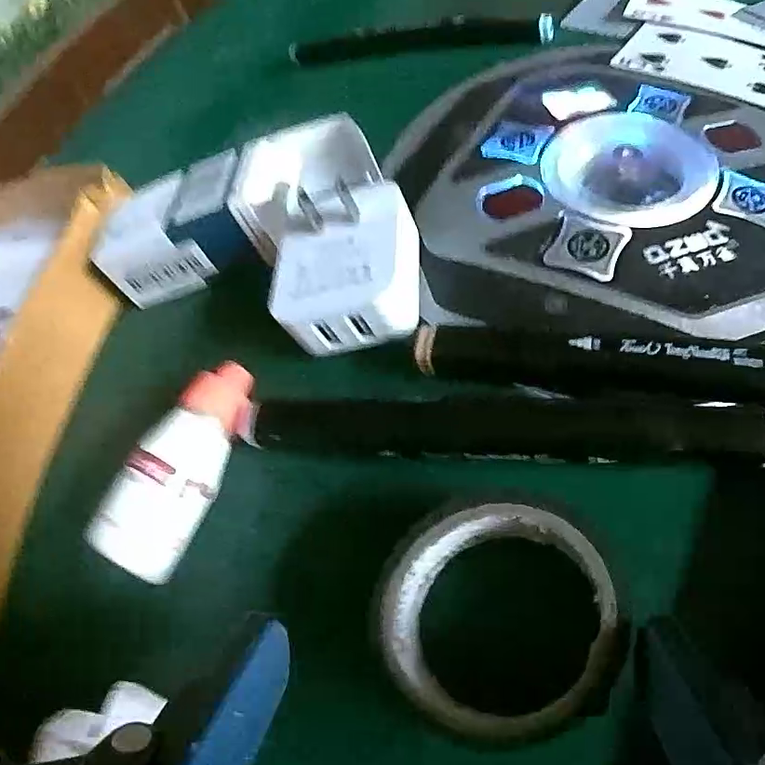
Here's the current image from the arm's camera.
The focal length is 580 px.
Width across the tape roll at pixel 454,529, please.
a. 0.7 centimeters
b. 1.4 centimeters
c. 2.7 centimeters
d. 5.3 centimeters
d. 5.3 centimeters
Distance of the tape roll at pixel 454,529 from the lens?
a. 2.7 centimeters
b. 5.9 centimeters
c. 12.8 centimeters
c. 12.8 centimeters
